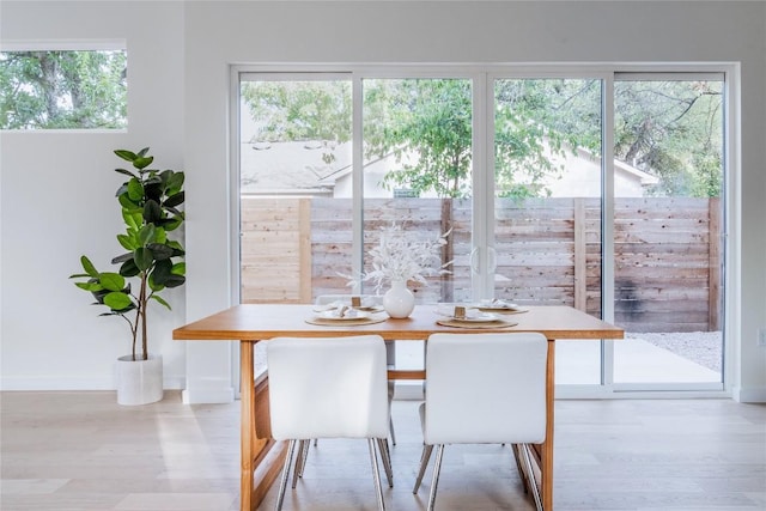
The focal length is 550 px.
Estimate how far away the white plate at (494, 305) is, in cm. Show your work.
Endpoints: (473, 305), (520, 307)
Actual size ≈ 23.2 cm
Size in pixels = √((520 − 473)² + (307 − 305)²) = 47 px
Distance from the camera = focal length × actual size / size in pixels = 550 × 23.2 / 47 = 271.5 cm
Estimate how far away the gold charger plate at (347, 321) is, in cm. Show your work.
Endpoints: (305, 322), (387, 320)
Actual size ≈ 35.4 cm
Size in pixels = √((387 − 305)² + (322 − 320)²) = 82 px
Distance from the camera = focal length × actual size / size in pixels = 550 × 35.4 / 82 = 237.4 cm
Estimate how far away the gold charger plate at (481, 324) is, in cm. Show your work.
Endpoints: (436, 324), (517, 324)
Actual size ≈ 34.4 cm
Size in pixels = 517 − 436 = 81 px
Distance from the camera = focal length × actual size / size in pixels = 550 × 34.4 / 81 = 233.6 cm
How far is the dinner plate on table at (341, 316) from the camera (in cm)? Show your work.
Endpoints: (314, 314), (370, 314)
Actual size ≈ 24.9 cm
Size in pixels = 370 − 314 = 56 px
Distance from the camera = focal length × actual size / size in pixels = 550 × 24.9 / 56 = 244.6 cm
